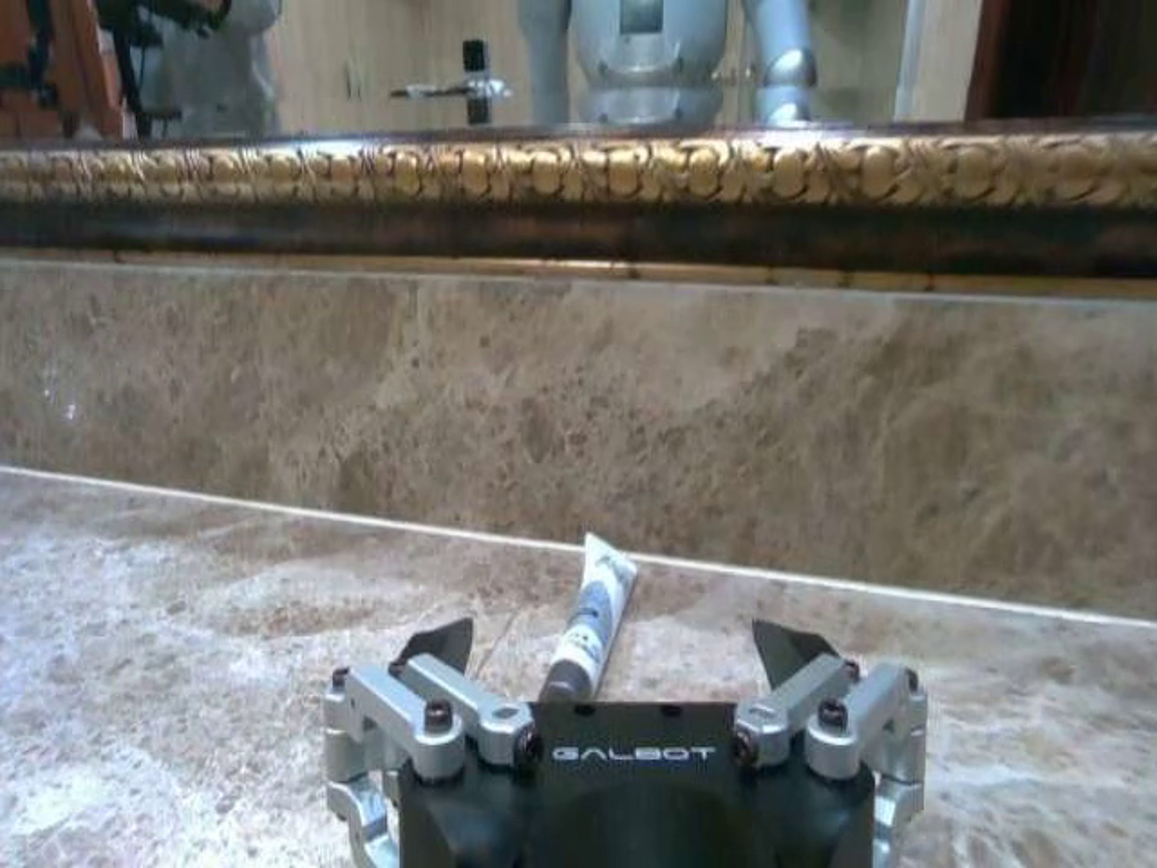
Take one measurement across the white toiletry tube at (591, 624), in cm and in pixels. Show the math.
Real size ≈ 2.4 cm
Edges: (569, 618), (616, 631)
Size in pixels = √((616 − 569)² + (631 − 618)²) = 49 px
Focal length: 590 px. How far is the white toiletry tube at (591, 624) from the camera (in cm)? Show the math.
Depth = focal length × real size ÷ size in pixels = 590 × 2.4 ÷ 49 = 28.9 cm
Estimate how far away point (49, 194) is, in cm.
37.7
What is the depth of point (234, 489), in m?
0.41
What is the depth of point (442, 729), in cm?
12.0
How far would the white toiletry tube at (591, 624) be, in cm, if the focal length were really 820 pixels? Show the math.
Depth = focal length × real size ÷ size in pixels = 820 × 2.4 ÷ 49 = 40.2 cm
